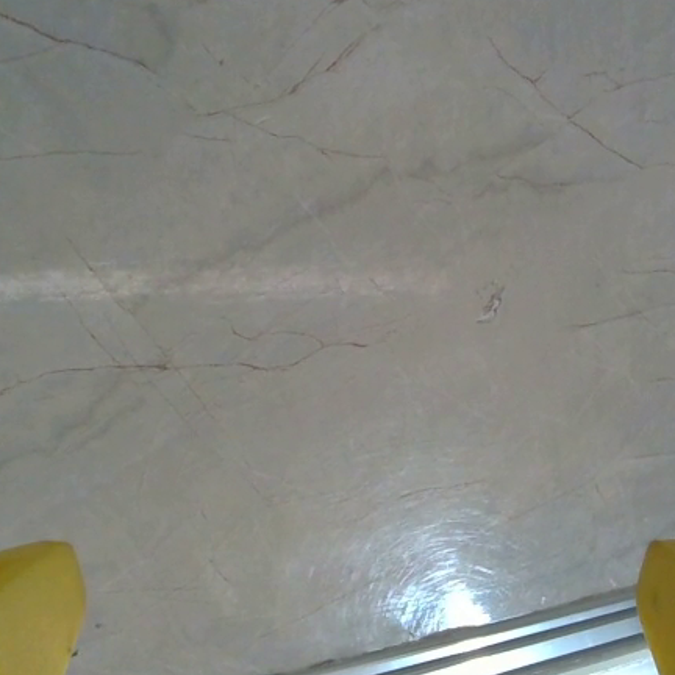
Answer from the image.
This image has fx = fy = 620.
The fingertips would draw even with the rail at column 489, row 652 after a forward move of 13cm.
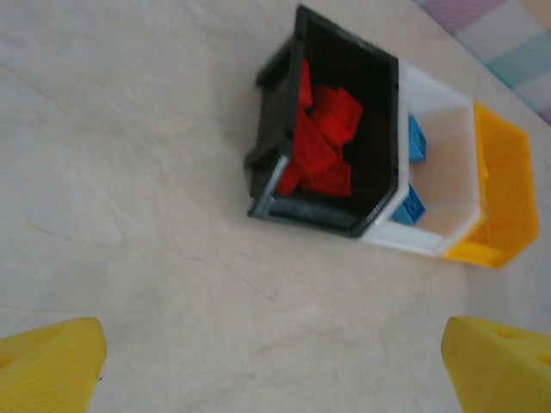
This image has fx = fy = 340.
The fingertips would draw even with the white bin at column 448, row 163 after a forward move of 30cm.
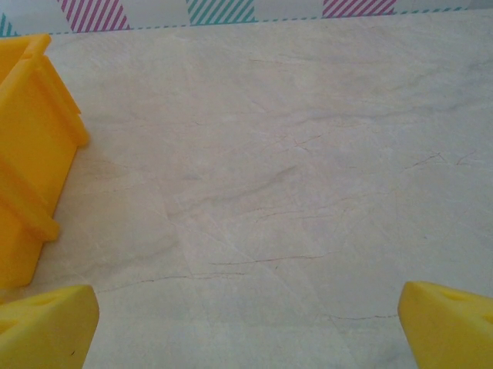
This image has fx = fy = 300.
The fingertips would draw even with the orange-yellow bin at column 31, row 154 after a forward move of 11cm.
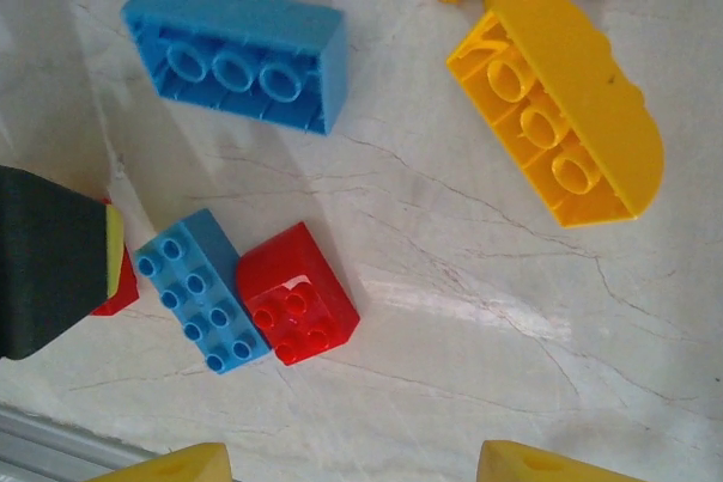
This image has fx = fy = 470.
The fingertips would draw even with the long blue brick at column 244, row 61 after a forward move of 8cm.
